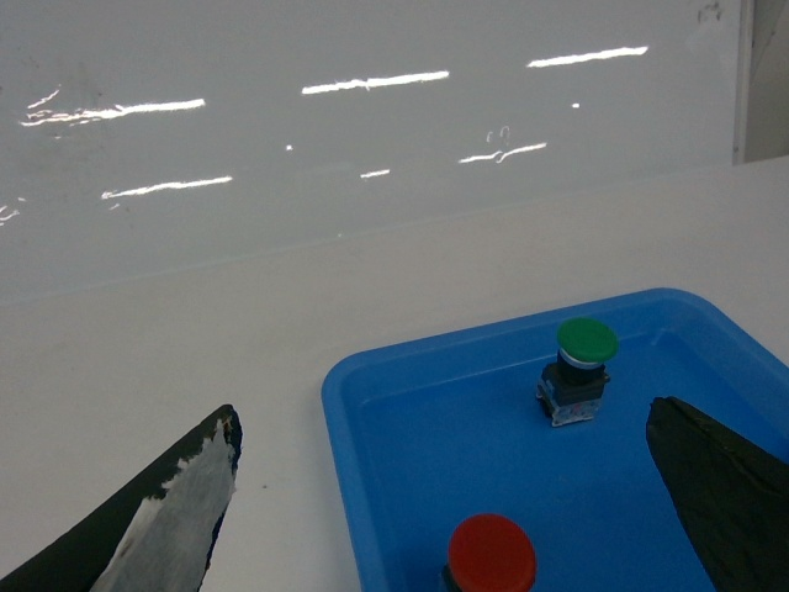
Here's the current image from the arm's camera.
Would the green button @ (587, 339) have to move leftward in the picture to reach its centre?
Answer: yes
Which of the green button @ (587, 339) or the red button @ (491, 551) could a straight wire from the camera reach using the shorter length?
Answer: the red button
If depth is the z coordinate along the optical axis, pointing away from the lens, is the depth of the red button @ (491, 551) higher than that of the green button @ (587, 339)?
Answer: no
